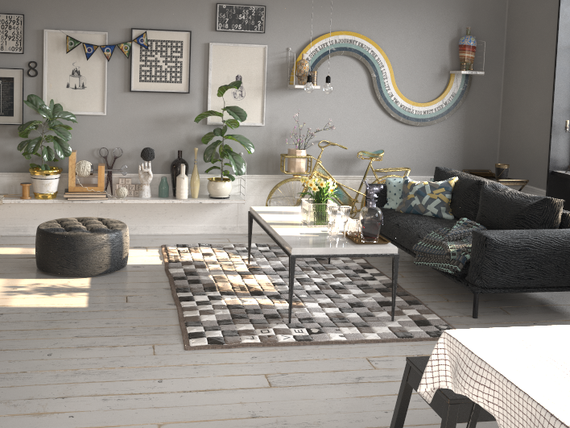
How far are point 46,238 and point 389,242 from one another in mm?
2595

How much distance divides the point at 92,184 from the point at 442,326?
11.8 feet

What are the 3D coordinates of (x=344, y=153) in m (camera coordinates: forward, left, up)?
(7.36, -0.62, 0.62)

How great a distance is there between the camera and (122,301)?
4.99 meters

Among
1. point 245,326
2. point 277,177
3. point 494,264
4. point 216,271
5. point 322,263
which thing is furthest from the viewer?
point 277,177

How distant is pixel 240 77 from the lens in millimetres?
6932

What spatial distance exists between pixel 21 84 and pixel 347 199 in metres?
3.36

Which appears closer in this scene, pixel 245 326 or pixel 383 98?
pixel 245 326

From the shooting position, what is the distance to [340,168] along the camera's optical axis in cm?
738

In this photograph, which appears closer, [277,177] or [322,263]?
[322,263]

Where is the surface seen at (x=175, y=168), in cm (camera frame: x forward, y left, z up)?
(680, 105, 43)

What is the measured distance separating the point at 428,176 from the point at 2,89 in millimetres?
4373

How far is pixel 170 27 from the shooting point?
670 cm

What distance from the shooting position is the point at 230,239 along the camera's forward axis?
6.94 meters

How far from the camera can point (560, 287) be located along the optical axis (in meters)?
5.07

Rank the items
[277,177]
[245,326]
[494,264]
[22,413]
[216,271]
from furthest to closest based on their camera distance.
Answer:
[277,177]
[216,271]
[494,264]
[245,326]
[22,413]

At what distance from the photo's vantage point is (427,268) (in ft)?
20.5

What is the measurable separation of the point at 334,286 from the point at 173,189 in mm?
2151

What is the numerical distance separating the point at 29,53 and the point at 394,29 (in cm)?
362

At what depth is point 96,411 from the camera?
3.40m

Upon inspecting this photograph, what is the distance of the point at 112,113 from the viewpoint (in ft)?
22.1

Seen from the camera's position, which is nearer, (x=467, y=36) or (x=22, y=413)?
(x=22, y=413)

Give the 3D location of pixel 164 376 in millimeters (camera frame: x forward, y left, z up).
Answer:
(3825, 632, -841)
